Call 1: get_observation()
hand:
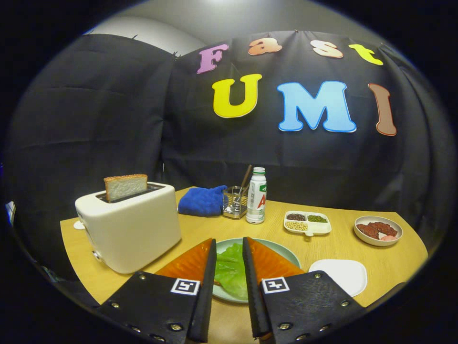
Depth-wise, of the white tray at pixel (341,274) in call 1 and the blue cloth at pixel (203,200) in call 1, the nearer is the white tray.
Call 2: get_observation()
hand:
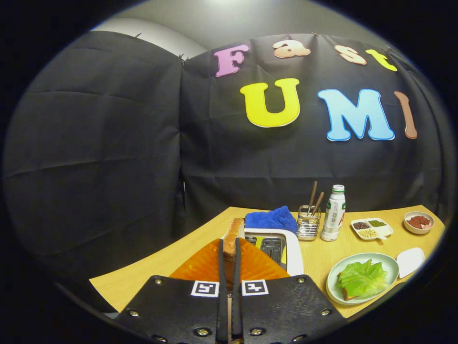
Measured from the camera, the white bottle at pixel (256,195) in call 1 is 471 millimeters away.
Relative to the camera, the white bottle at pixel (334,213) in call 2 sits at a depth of 366 millimeters.
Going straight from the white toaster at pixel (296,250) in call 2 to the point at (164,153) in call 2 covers 872 millimeters.
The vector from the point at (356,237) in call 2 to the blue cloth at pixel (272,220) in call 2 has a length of 327 millimeters.
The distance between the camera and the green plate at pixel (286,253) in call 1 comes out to 272 millimeters.
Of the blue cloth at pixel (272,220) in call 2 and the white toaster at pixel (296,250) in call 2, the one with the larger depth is the blue cloth.
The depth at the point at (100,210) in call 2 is 520 millimeters.
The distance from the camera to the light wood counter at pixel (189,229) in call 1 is 434 millimeters.
